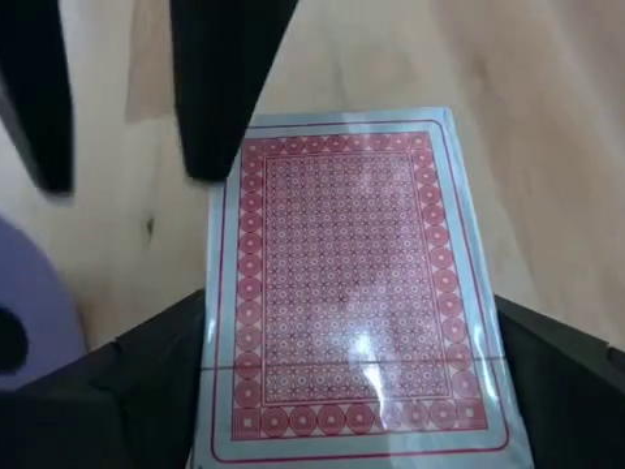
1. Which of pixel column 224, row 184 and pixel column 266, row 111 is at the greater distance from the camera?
Pixel column 266, row 111.
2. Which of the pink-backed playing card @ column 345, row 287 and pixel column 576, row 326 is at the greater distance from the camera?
Pixel column 576, row 326.
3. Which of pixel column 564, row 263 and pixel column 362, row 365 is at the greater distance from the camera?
Pixel column 564, row 263.
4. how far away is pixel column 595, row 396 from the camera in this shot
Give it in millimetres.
About 66mm.
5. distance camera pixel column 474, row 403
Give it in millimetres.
About 83mm.
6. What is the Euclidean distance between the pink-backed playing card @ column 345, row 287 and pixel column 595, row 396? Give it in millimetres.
About 48mm.
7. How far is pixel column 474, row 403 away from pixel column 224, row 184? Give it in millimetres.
About 74mm.
